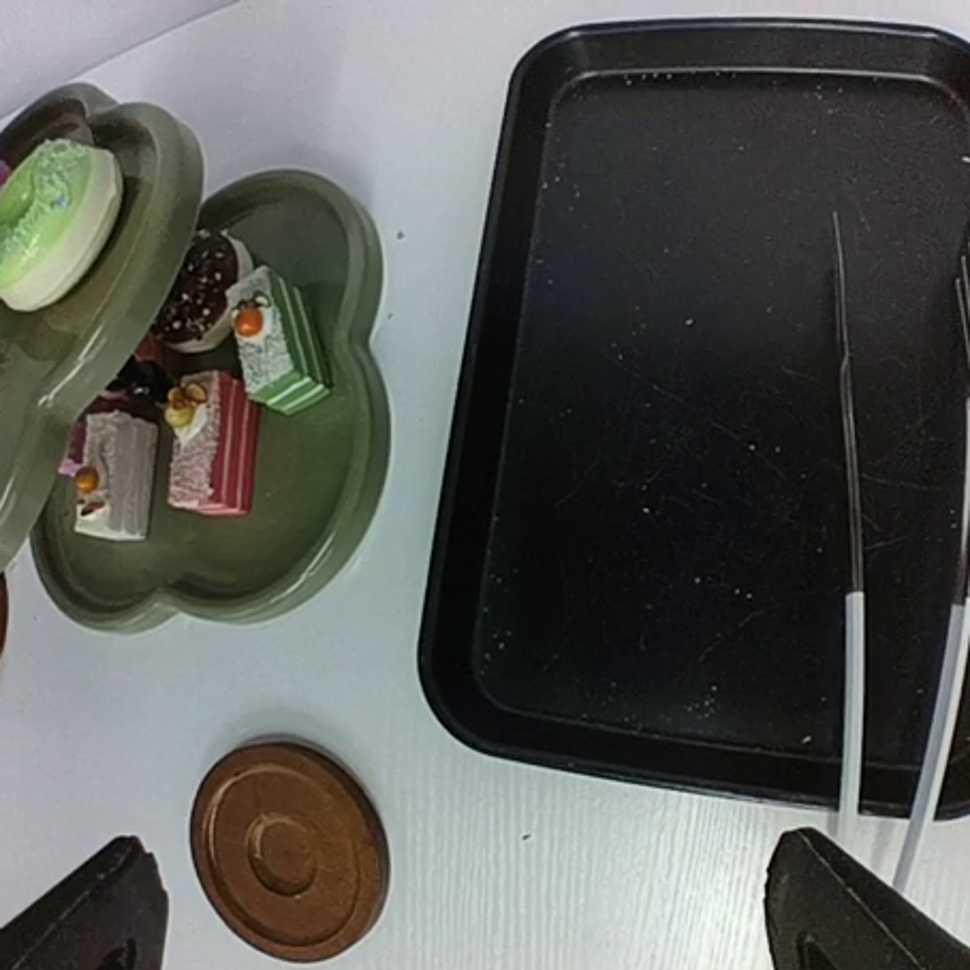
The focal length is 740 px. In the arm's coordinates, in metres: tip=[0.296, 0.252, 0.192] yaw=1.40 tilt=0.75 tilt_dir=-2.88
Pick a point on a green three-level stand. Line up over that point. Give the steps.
Green three-level stand: pixel (325, 460)
Going straight down, the gripper lands at: (649, 742)
Gap right in the image ≈ -0.142 m
Gap up in the image ≈ 0.129 m
Image right, in the arm's axes = (cos(yaw), sin(yaw)) = (cos(1.40), sin(1.40)) = (0.170, 0.985)
Image up, in the arm's axes = (-sin(yaw), cos(yaw)) = (-0.985, 0.170)
Move = gap right × image right + gap up × image up = -0.142 × (0.170, 0.985) + 0.129 × (-0.985, 0.170) = (-0.151, -0.118) m
Target = tip + move = (0.296, 0.252) + (-0.151, -0.118) = (0.145, 0.134) m
Length of the move = √((-0.151)² + (-0.118)²) = 0.192 m
Already lined up (within 0.02 m)? 0.192 ≥ 0.02, so no
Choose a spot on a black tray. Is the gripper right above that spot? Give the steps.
Black tray: pixel (699, 321)
Going straight down, the gripper lands at: (649, 742)
Gap right in the image ≈ 0.034 m
Gap up in the image ≈ 0.170 m
Image right, in the arm's axes = (cos(yaw), sin(yaw)) = (cos(1.40), sin(1.40)) = (0.170, 0.985)
Image up, in the arm's axes = (-sin(yaw), cos(yaw)) = (-0.985, 0.170)
Move = gap right × image right + gap up × image up = 0.034 × (0.170, 0.985) + 0.170 × (-0.985, 0.170) = (-0.162, 0.062) m
Target = tip + move = (0.296, 0.252) + (-0.162, 0.062) = (0.134, 0.314) m
Length of the move = √((-0.162)² + 0.062²) = 0.173 m
Lined up (within 0.02 m)? 0.173 ≥ 0.02, so no
